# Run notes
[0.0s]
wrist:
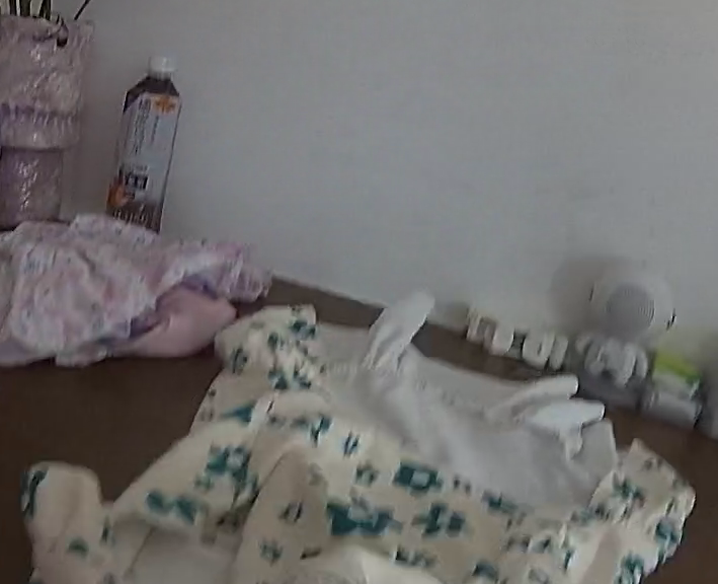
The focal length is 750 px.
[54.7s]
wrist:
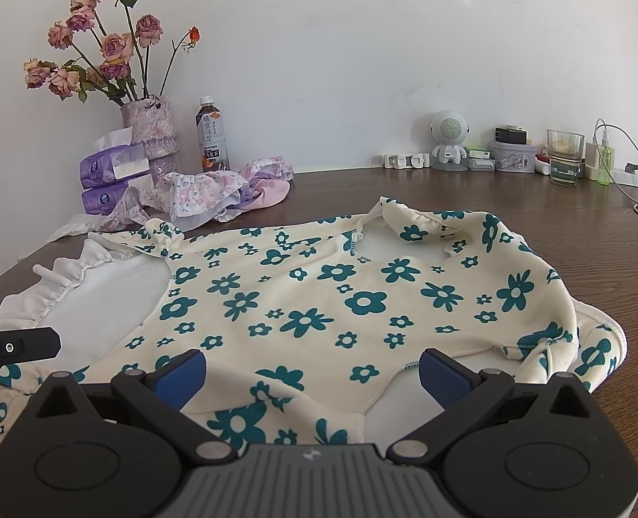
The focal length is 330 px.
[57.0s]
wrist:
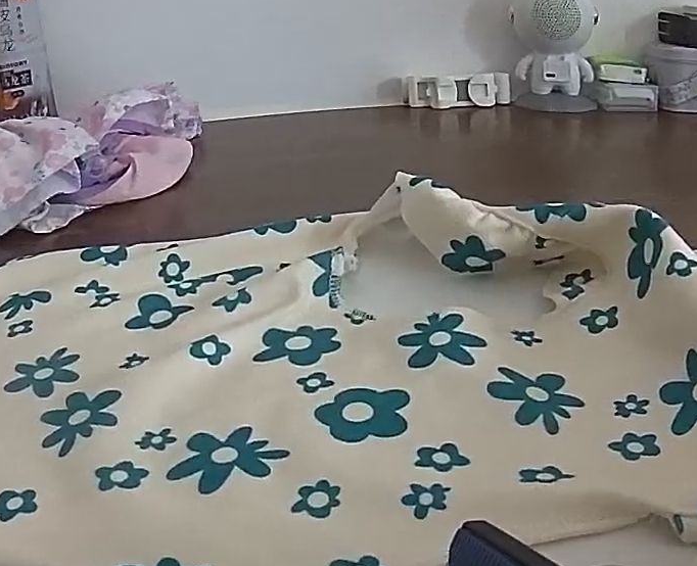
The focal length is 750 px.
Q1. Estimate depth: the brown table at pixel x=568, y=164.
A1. Around 52.3 centimetres

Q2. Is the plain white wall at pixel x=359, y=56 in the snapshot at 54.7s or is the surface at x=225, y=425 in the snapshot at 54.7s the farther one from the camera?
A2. The plain white wall at pixel x=359, y=56 in the snapshot at 54.7s

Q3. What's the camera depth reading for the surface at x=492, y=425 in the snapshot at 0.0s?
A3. Around 51.2 centimetres

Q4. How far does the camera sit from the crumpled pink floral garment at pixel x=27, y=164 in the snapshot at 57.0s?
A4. Around 45.8 centimetres

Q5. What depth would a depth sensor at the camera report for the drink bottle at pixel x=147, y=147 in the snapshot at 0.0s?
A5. Around 77.5 centimetres

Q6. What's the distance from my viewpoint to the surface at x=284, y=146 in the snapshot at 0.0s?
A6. Around 81.1 centimetres

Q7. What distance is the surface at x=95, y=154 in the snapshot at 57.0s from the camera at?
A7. Around 47.6 centimetres

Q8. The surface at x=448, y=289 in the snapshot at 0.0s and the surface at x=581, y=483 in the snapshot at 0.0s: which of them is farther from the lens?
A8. The surface at x=448, y=289 in the snapshot at 0.0s

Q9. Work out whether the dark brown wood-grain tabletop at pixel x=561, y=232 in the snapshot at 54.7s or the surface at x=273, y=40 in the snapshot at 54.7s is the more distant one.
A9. The surface at x=273, y=40 in the snapshot at 54.7s

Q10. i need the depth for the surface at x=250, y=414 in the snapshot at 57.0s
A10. Around 23.8 centimetres

